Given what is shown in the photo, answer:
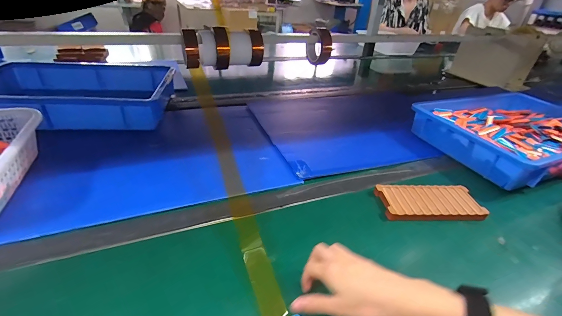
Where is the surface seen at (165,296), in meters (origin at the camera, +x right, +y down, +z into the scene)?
(-0.135, 0.162, 0.323)

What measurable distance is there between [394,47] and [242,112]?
1247 millimetres

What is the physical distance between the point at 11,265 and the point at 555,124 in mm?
1138

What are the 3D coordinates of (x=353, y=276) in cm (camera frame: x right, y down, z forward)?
(7.1, 11.7, 27.1)

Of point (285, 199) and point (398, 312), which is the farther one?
point (285, 199)

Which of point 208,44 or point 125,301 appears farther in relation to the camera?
point 208,44

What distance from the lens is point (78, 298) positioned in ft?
1.011

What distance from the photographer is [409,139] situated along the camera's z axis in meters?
0.688

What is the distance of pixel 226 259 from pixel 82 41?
1.964ft

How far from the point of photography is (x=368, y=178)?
1.803 ft

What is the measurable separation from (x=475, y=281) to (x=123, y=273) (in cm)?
48.6

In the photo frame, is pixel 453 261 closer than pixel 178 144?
Yes

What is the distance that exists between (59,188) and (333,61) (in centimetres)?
141.2

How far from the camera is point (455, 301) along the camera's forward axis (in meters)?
0.234

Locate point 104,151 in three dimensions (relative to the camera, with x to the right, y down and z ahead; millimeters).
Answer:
(-361, -14, 562)

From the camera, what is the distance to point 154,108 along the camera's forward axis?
24.41 inches

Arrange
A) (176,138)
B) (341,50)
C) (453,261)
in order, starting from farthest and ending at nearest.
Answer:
(341,50), (176,138), (453,261)

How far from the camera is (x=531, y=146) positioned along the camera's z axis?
2.060ft

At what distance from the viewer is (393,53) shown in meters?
1.645

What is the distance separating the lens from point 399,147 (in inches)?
25.79

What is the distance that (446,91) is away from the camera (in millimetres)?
1143

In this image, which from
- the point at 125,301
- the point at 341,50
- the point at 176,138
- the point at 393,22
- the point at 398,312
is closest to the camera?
the point at 398,312

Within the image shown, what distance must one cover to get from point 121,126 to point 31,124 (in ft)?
0.501
